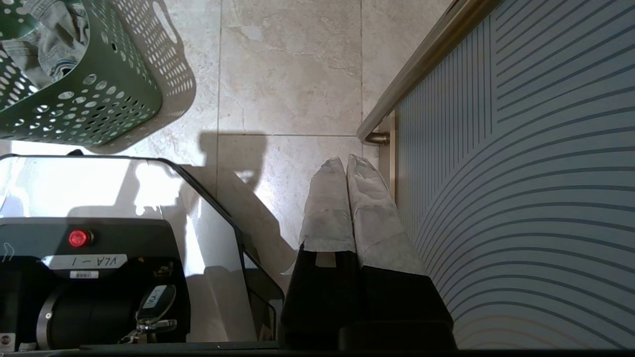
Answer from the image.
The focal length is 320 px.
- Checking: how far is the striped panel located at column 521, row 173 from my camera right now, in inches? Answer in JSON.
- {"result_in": 10.4}
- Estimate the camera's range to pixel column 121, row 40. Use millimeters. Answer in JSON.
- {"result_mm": 567}
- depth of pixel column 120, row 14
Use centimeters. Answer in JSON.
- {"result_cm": 73.4}
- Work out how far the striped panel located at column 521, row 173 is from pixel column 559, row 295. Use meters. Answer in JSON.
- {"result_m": 0.097}
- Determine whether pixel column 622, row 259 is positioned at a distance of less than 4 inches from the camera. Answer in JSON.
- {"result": false}
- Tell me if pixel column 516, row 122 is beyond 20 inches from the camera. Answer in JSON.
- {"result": false}
